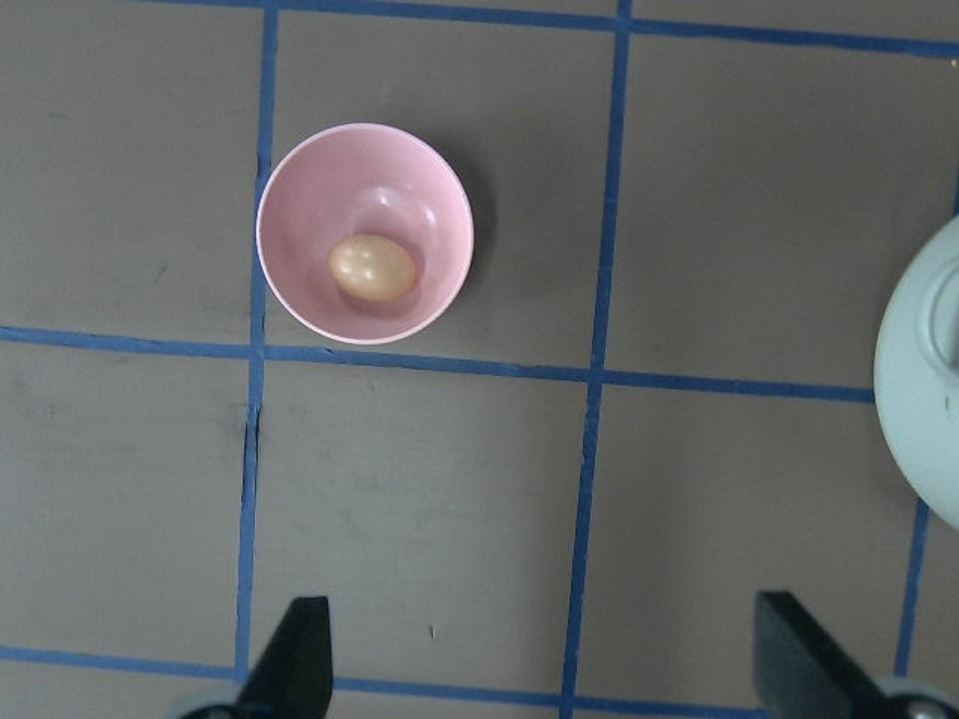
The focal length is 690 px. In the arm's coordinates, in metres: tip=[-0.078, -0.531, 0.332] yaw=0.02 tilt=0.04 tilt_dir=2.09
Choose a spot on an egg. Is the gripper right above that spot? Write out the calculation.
Egg: at (372, 268)
Going straight down, the gripper lands at: (511, 410)
Error right in the picture: about -0.090 m
Error up in the picture: about 0.099 m
Picture right, in the arm's axes = (cos(yaw), sin(yaw)) = (cos(0.02), sin(0.02)) = (1.000, 0.020)
Picture up, in the arm's axes = (-sin(yaw), cos(yaw)) = (-0.020, 1.000)
Move = error right * picture right + error up * picture up = -0.090 * (1.000, 0.020) + 0.099 * (-0.020, 1.000) = (-0.092, 0.097) m
Target = tip + move = (-0.078, -0.531) + (-0.092, 0.097) = (-0.170, -0.434) m
Distance to move = sqrt((-0.092)^2 + 0.097^2) = 0.134 m
Lined up (within 0.02 m)? 0.134 >= 0.02, so no
